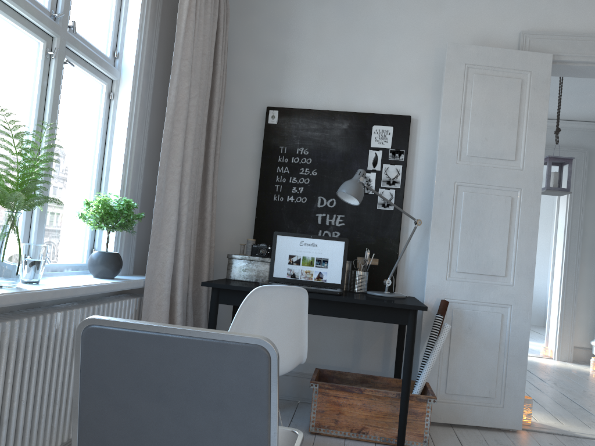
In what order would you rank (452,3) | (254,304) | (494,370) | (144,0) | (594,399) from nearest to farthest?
(254,304)
(144,0)
(494,370)
(452,3)
(594,399)

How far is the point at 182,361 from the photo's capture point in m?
1.03

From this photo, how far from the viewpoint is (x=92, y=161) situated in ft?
8.48

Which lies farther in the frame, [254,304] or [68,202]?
[68,202]

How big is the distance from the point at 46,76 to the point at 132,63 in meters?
0.62

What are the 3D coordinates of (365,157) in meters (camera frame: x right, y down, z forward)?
(0.44, -0.48, 3.34)

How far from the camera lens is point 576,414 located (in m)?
3.68

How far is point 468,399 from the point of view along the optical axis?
3.13 metres

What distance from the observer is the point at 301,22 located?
3.49 meters

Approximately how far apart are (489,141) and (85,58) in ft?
7.61

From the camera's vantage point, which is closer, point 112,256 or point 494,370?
point 112,256

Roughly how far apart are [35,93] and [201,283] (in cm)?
117

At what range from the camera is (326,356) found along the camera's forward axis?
336 cm

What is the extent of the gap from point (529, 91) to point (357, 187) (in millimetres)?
1318

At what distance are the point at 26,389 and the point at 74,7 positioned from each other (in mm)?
1640

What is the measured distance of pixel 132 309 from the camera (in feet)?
8.45

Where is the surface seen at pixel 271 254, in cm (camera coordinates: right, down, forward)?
(-16, 13, 307)

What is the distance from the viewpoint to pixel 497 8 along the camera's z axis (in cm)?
334

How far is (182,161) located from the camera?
2743mm

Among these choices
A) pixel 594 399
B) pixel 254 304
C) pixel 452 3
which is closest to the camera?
pixel 254 304

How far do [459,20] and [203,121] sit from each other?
70.6 inches

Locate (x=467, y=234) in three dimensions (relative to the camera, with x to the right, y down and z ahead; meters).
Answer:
(1.04, 0.01, 3.15)
